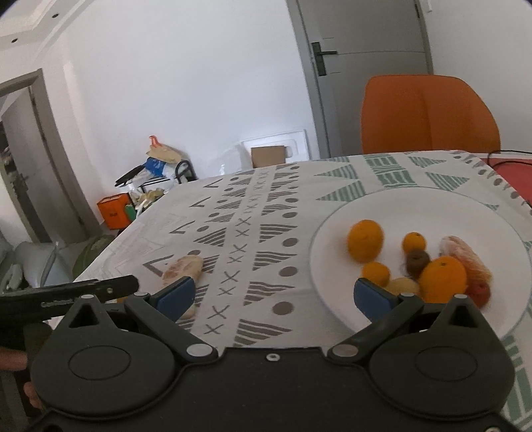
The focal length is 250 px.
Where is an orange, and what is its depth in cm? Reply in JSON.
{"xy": [366, 236], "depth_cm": 21.1}
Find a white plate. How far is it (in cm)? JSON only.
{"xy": [436, 213], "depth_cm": 22.9}
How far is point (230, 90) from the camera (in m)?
1.54
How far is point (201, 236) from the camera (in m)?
0.34
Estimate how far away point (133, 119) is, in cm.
174.3
